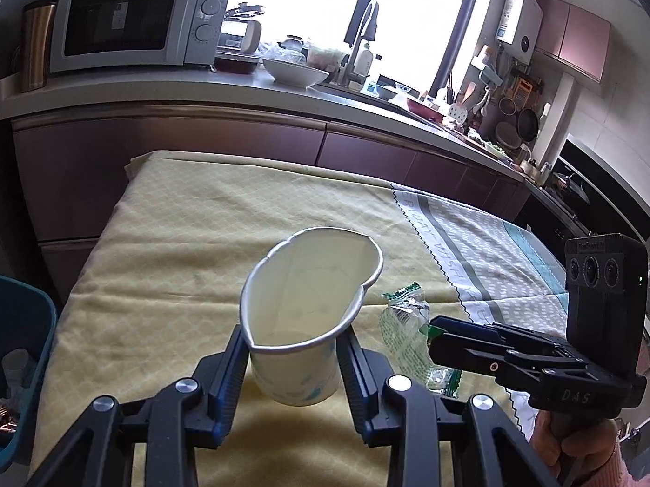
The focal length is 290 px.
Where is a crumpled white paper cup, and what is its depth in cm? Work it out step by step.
Position in the image: (303, 310)
Endpoints: (268, 396), (332, 226)
Apparent size = √((332 - 268)² + (396 - 226)²) = 182 px
True size ≈ 8.9 cm
Distance from the camera = focal length × true size / apparent size = 290 × 8.9 / 182 = 14.2 cm
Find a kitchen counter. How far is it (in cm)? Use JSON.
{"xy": [196, 92], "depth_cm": 45.2}
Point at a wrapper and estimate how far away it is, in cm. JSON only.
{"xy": [405, 329], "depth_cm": 15.6}
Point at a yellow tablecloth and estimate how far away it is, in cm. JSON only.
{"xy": [177, 254], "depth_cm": 22.4}
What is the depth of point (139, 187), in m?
0.277
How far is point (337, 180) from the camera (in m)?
0.413
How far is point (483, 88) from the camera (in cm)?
119.4
